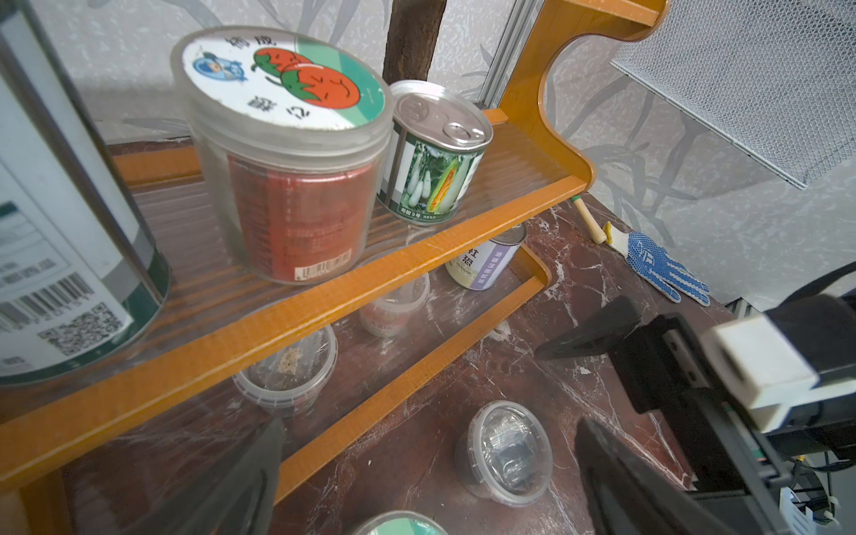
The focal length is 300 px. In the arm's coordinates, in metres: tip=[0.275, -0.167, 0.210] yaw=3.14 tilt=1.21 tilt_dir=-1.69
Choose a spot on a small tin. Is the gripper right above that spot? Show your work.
Small tin: at (441, 129)
Spot straight below the gripper: (356, 503)
Offset right in the picture ≈ 0.006 m
Offset up in the picture ≈ 0.165 m
Picture right, in the arm's axes = (cos(yaw), sin(yaw)) = (cos(3.14), sin(3.14)) = (-1.000, 0.002)
Picture up, in the arm's axes = (-sin(yaw), cos(yaw)) = (-0.002, -1.000)
Move = offset right * picture right + offset up * picture up = 0.006 * (-1.000, 0.002) + 0.165 * (-0.002, -1.000) = (-0.006, -0.165) m
Goal = tip + move = (0.275, -0.167) + (-0.006, -0.165) = (0.269, -0.332) m
Distance to move = sqrt((-0.006)^2 + (-0.165)^2) = 0.165 m
Lined up (within 0.02 m)? 0.165 >= 0.02, so no
